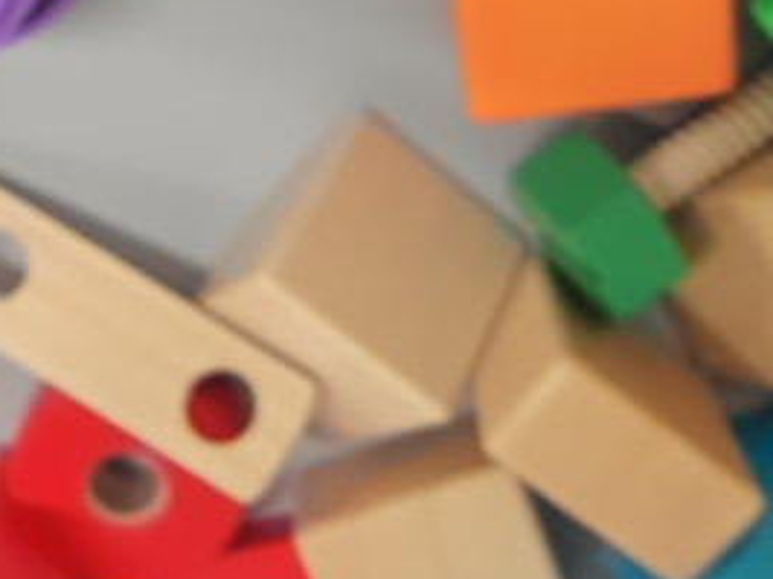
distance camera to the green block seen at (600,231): 24.9 cm.
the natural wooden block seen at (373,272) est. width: 4.7 cm.
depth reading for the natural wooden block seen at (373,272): 26.6 cm.
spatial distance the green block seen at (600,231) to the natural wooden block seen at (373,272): 4.3 cm.
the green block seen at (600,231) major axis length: 3.3 cm.
